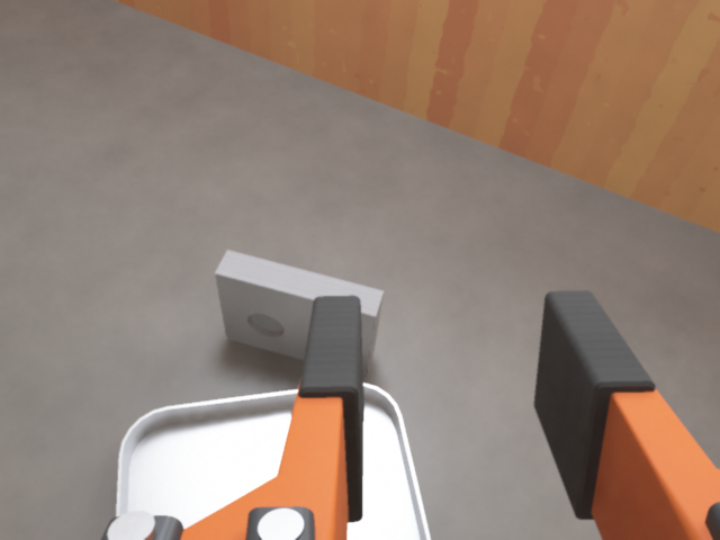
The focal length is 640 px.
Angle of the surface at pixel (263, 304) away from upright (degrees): 0 deg
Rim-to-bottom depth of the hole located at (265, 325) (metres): 0.005m
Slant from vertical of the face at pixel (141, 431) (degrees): 1 deg
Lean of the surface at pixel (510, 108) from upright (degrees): 0 deg
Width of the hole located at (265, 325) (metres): 0.030m
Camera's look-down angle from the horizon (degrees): 52 deg
